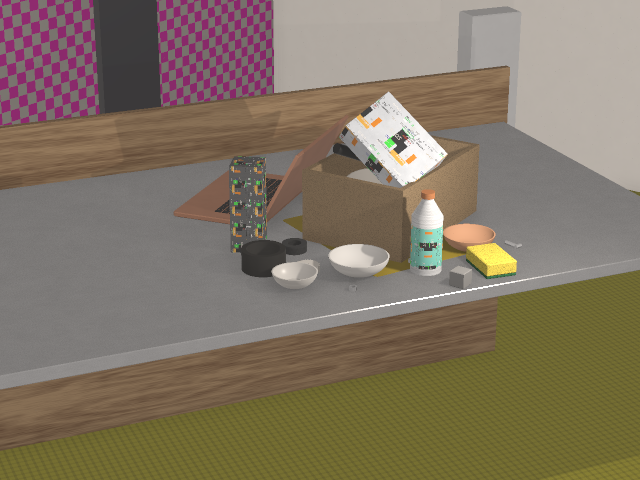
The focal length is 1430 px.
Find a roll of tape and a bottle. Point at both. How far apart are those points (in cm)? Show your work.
Roll of tape: pixel (295, 246), depth ≈ 322.3 cm
Bottle: pixel (426, 236), depth ≈ 308.3 cm
Difference in the image plane ≈ 28.5 cm
Depth difference = 322.3 − 308.3 = 14.0 cm
Straight-line distance = √(difference in the image plane² + depth difference²) = √(28.5² + 14.0²) = 31.8 cm
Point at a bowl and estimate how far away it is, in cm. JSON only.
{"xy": [468, 235], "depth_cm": 330.4}
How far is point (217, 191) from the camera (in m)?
3.572
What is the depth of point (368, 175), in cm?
337.2
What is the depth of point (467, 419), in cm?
403.6
